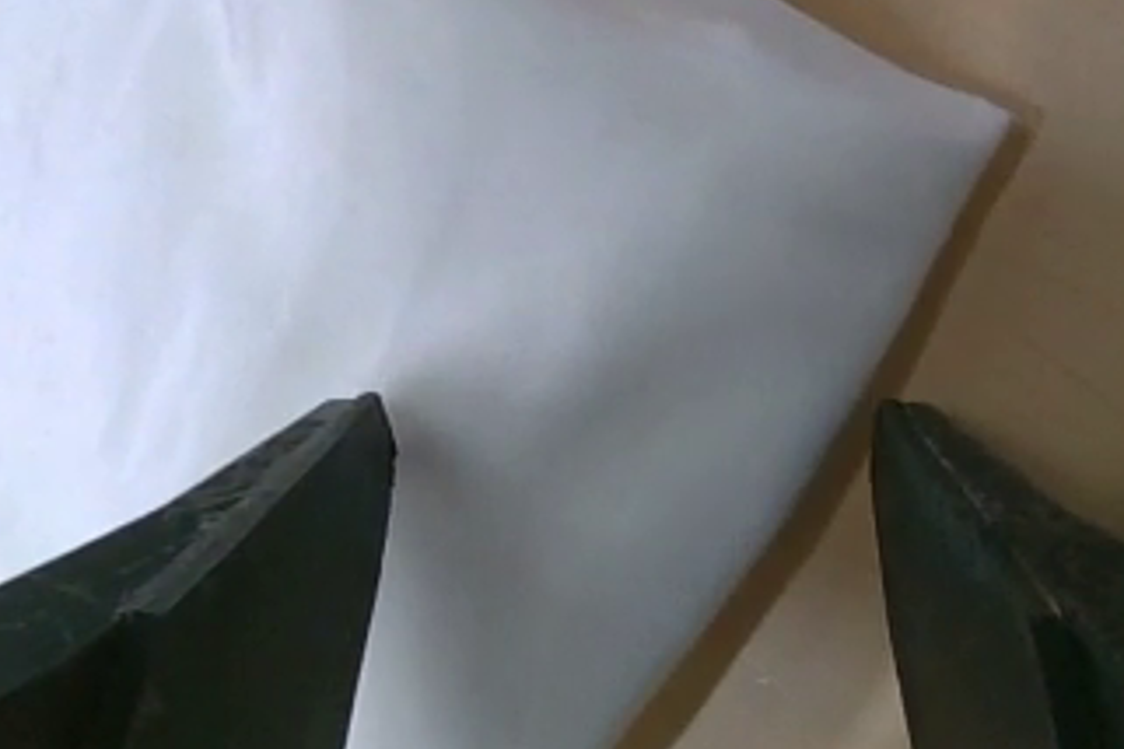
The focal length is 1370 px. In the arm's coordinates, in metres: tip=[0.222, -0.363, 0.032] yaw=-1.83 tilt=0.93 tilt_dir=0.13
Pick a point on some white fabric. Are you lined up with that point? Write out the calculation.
White fabric: pixel (148, 85)
Going straight down, the gripper lands at: (628, 427)
Offset right in the image ≈ -0.064 m
Offset up in the image ≈ 0.040 m
Image right, in the arm's axes = (cos(yaw), sin(yaw)) = (cos(-1.83), sin(-1.83)) = (-0.256, -0.967)
Image up, in the arm's axes = (-sin(yaw), cos(yaw)) = (0.967, -0.256)
Move = offset right × image right + offset up × image up = -0.064 × (-0.256, -0.967) + 0.040 × (0.967, -0.256) = (0.055, 0.052) m
Goal = tip + move = (0.222, -0.363) + (0.055, 0.052) = (0.277, -0.311) m
Length of the move = √(0.055² + 0.052²) = 0.076 m
Lined up (within 0.02 m)? 0.076 ≥ 0.02, so no
